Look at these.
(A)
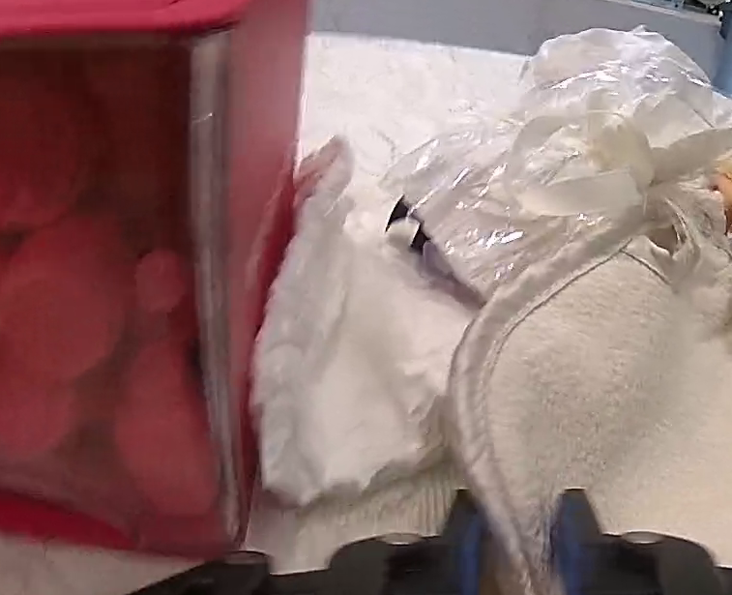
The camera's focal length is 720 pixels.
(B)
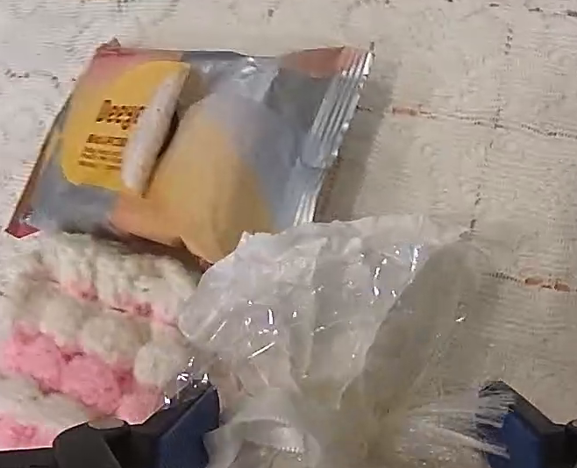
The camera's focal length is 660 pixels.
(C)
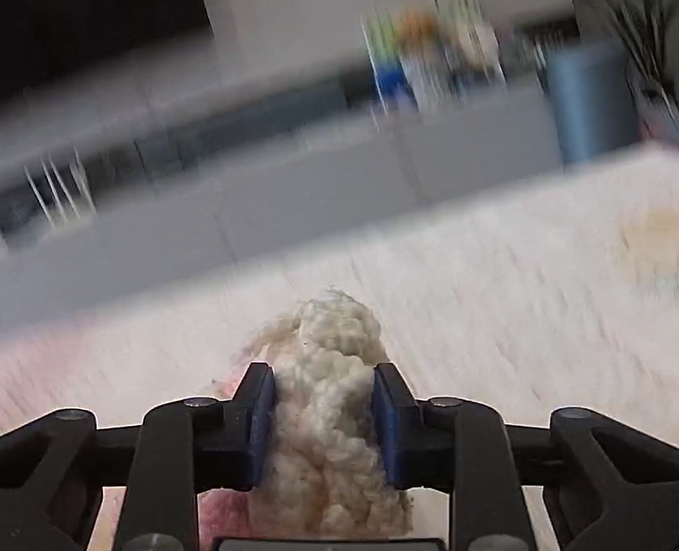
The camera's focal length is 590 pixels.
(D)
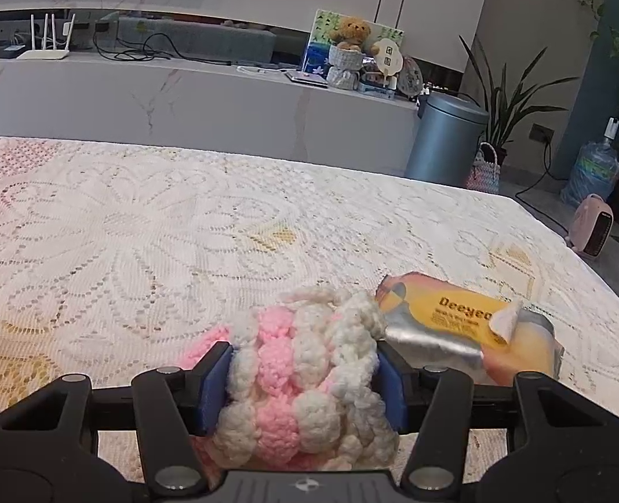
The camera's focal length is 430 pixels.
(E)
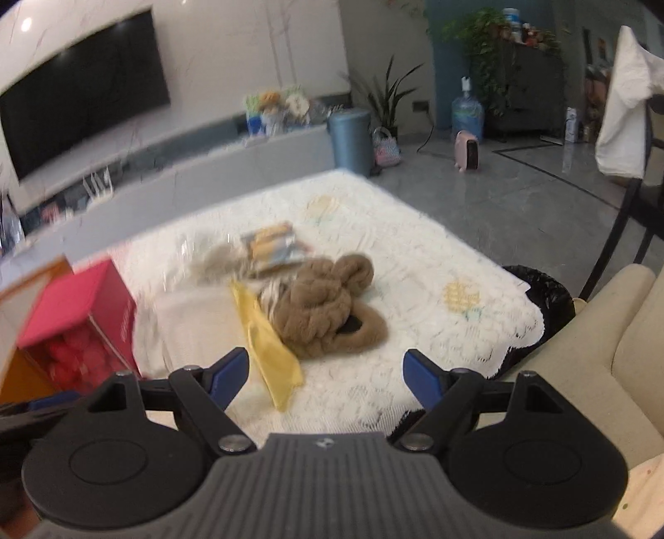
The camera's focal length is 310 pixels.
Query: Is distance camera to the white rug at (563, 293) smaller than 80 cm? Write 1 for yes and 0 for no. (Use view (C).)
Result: 1
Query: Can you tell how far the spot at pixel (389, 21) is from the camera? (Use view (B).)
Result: 20.2 cm
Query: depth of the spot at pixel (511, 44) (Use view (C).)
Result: 171.1 cm
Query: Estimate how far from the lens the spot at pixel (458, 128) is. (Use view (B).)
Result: 18.5 cm
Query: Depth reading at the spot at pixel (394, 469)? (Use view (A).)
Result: 17.6 cm
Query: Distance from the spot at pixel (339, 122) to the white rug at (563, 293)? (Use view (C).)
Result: 152.6 cm
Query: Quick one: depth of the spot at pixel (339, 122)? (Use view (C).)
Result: 177.5 cm
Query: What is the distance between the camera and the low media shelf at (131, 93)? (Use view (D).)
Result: 136.6 cm
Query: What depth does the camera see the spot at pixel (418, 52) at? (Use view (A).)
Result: 51.0 cm
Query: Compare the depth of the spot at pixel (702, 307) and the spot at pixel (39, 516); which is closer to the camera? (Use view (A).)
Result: the spot at pixel (39, 516)
